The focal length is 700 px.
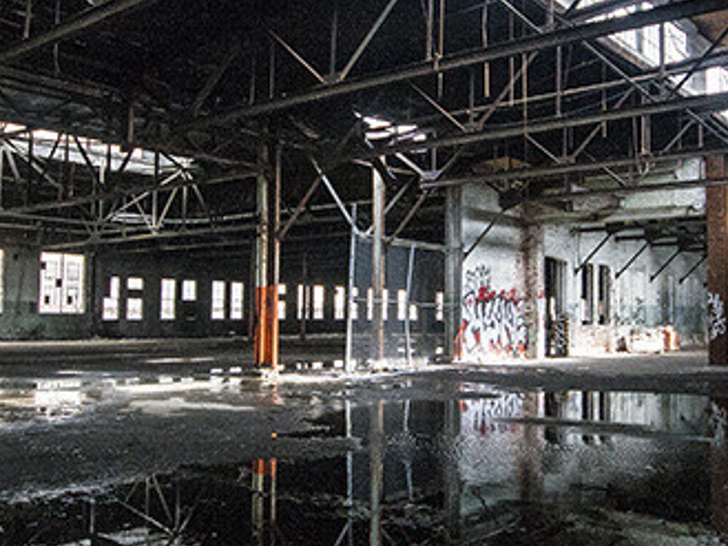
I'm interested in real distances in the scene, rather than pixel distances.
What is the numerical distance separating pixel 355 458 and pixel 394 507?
1.85 meters

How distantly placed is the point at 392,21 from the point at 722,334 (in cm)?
1455

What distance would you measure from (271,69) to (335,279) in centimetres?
2576

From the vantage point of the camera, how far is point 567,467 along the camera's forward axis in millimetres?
6918

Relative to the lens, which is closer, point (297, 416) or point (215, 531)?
point (215, 531)

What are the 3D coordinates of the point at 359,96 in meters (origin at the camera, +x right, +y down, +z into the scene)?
(-0.10, -4.37, 17.25)

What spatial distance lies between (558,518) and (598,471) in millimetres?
1757

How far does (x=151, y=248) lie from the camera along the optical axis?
118 feet

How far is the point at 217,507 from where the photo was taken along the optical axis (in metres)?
5.44

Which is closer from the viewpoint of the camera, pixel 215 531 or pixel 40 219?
pixel 215 531

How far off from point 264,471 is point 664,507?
3495 millimetres

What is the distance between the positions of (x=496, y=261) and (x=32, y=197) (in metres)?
19.1

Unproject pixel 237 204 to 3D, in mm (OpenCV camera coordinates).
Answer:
(-4907, -2683, 27402)

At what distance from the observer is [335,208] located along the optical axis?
23.6m

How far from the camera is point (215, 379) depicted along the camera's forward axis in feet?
50.3

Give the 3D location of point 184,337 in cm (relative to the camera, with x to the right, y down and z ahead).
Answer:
(-964, 345, 3797)

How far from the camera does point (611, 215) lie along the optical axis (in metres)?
24.4

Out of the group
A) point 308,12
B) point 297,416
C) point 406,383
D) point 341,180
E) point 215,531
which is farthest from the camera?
point 341,180

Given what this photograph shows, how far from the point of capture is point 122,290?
119 feet

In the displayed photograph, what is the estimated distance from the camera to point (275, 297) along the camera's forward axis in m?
16.7

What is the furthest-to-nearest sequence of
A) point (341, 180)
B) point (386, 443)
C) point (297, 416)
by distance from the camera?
point (341, 180)
point (297, 416)
point (386, 443)

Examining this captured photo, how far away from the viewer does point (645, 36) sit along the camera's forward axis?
1768 centimetres

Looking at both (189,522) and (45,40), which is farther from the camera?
(45,40)
